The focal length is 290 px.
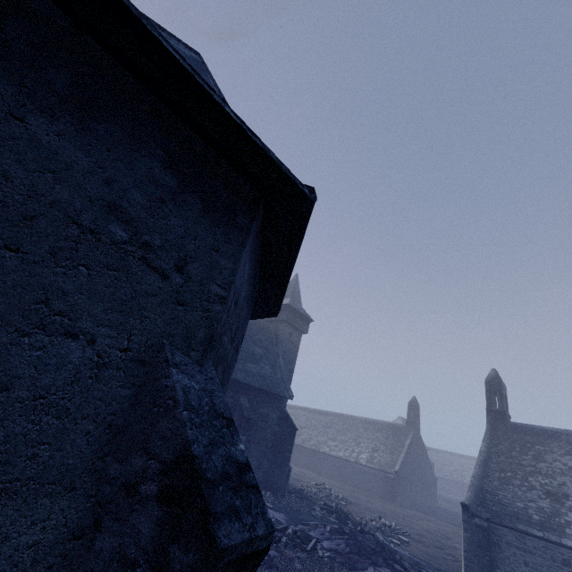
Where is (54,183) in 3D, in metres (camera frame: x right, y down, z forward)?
(-1.76, -0.78, 2.18)

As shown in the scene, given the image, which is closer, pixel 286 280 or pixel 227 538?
pixel 227 538

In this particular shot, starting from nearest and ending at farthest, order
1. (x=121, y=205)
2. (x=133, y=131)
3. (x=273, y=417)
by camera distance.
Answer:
1. (x=121, y=205)
2. (x=133, y=131)
3. (x=273, y=417)

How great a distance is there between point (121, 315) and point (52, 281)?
1.73 feet

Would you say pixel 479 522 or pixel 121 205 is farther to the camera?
pixel 479 522

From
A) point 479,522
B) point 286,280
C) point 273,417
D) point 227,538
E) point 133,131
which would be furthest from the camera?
point 273,417

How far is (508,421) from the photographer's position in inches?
875

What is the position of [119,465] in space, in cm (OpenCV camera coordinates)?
(-124, 133, 212)

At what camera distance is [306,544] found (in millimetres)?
13086

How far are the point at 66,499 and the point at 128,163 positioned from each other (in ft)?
8.71

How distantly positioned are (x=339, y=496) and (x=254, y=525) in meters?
31.6

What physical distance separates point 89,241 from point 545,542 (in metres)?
23.4

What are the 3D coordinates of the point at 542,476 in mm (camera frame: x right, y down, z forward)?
(15682, 11686, 17516)

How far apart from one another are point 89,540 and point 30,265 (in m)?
1.94

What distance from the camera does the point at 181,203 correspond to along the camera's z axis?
9.59 ft

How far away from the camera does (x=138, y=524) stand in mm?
1849

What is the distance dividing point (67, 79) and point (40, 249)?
1460 millimetres

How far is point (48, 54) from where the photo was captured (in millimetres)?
2279

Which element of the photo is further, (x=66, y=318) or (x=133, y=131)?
(x=133, y=131)

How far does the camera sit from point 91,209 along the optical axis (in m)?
2.33

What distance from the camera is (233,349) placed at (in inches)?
196

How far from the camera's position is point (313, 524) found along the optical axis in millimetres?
16047

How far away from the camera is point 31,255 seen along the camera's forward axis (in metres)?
2.02
